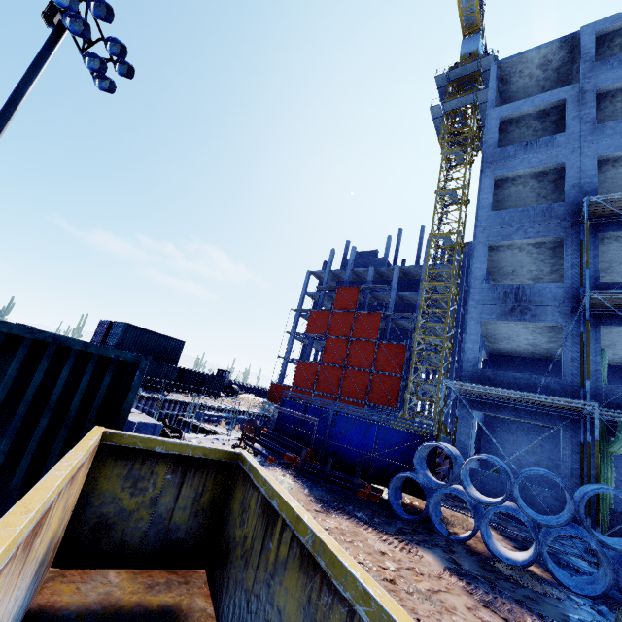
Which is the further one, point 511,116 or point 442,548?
point 511,116

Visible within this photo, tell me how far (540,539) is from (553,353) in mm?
13352

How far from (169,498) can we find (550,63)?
89.1ft

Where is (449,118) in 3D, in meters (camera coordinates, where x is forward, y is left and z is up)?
(33.41, -14.88, 20.72)

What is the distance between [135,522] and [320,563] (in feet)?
9.26

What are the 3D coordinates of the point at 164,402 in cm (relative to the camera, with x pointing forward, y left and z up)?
(2508, 1179, -741)

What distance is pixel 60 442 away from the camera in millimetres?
4125

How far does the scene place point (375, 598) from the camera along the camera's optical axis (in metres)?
1.58

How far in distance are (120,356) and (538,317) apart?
14877mm

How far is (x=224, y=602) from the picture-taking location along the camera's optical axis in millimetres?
3141

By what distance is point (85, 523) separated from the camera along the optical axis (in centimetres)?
348

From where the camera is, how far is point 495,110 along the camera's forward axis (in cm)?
1762

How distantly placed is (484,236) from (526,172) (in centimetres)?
396

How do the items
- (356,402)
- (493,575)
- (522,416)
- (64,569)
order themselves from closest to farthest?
(64,569) < (493,575) < (522,416) < (356,402)

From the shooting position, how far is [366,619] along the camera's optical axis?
1.59 m

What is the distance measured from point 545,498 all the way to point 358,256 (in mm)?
52188

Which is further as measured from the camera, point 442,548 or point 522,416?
point 522,416

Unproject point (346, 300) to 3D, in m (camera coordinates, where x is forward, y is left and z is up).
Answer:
(45.53, -5.19, 1.49)

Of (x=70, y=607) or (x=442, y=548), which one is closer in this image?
(x=70, y=607)

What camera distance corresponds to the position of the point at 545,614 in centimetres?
563

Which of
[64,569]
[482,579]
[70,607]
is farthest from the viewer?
[482,579]

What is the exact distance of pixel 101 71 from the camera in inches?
371

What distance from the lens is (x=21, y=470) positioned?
3850 millimetres
